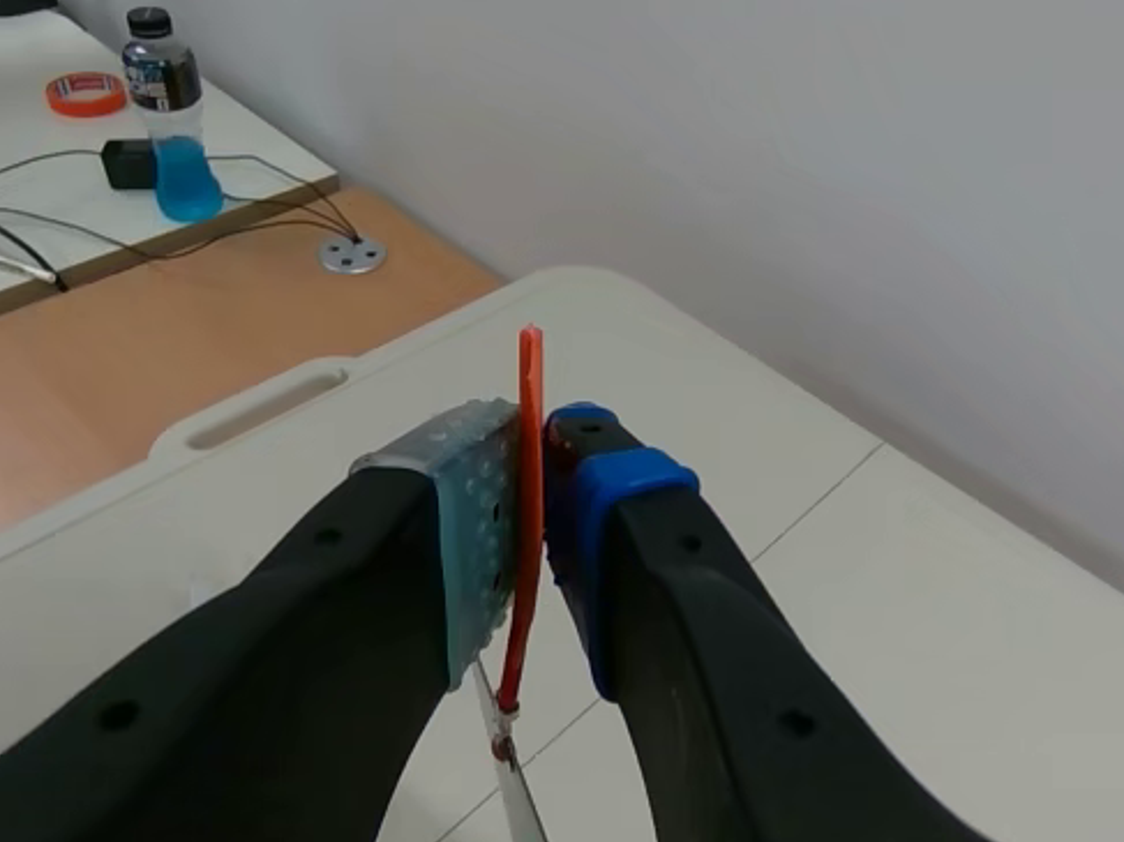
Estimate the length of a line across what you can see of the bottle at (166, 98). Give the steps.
Actual size ≈ 22.3 cm
Opposite edges: (149, 8), (191, 221)
Apparent size = sqrt((191 - 149)^2 + (221 - 8)^2) = 217 px
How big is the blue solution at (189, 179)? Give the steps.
Actual size ≈ 9.0 cm
Opposite edges: (187, 136), (191, 219)
Apparent size = sqrt((191 - 187)^2 + (219 - 136)^2) = 83 px
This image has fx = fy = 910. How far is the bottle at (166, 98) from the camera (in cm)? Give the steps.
Distance from the camera = focal length * actual size / apparent size = 910 * 22.3 / 217 = 93.5 cm
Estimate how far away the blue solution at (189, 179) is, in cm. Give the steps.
Distance from the camera = focal length * actual size / apparent size = 910 * 9.0 / 83 = 98.7 cm
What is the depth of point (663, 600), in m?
0.082
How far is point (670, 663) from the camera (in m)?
0.079
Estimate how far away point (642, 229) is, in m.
0.825
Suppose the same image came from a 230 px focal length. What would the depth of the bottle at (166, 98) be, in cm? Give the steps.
Distance from the camera = focal length * actual size / apparent size = 230 * 22.3 / 217 = 23.6 cm
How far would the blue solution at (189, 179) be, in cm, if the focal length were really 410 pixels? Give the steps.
Distance from the camera = focal length * actual size / apparent size = 410 * 9.0 / 83 = 44.5 cm
